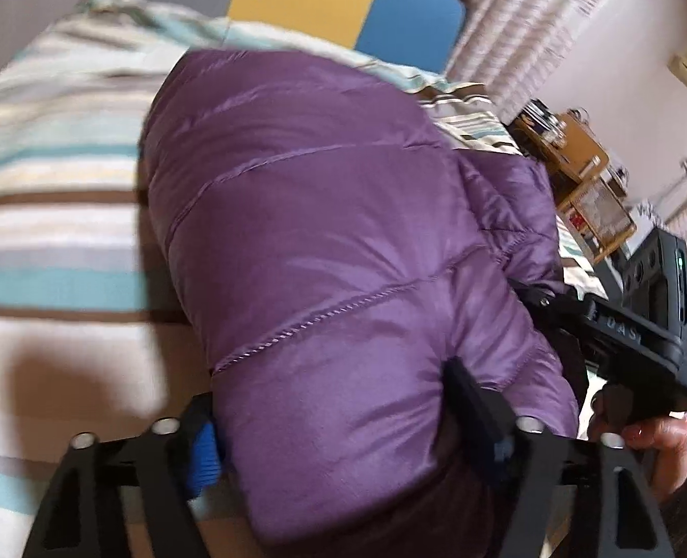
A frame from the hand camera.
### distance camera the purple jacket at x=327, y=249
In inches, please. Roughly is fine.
4 inches

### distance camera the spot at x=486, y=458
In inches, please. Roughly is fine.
3 inches

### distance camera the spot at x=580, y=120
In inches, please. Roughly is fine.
58 inches

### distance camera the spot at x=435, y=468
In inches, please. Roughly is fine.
3 inches

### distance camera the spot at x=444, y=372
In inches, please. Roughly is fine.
4 inches

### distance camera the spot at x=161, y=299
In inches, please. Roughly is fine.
5 inches

